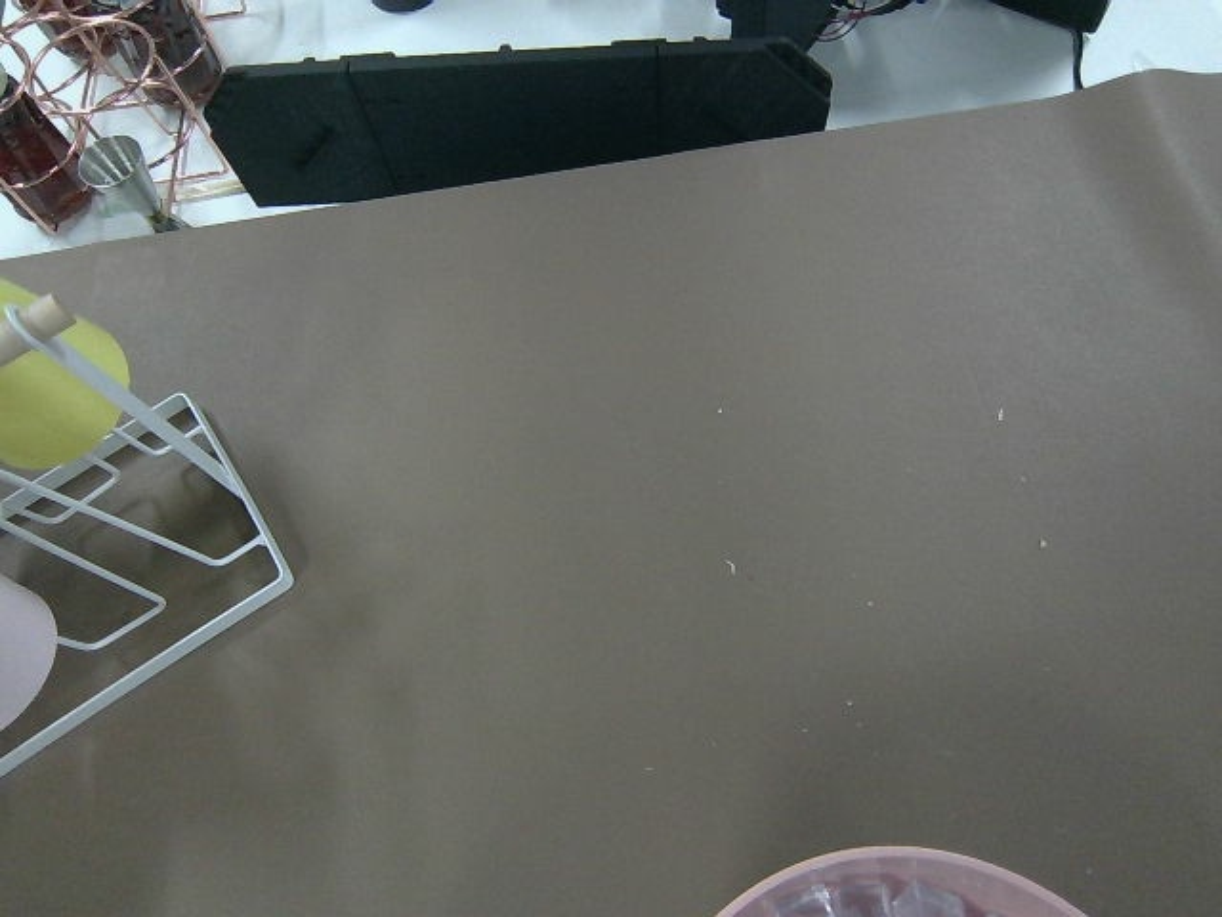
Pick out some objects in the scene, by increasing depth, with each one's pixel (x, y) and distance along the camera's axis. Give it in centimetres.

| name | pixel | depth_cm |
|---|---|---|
| pink bowl | [986, 889] | 31.4 |
| light pink cup | [27, 627] | 36.1 |
| yellow plate | [48, 419] | 38.3 |
| white wire dish rack | [146, 547] | 47.2 |
| metal jigger | [115, 167] | 56.3 |
| dark red bottle | [39, 174] | 62.2 |

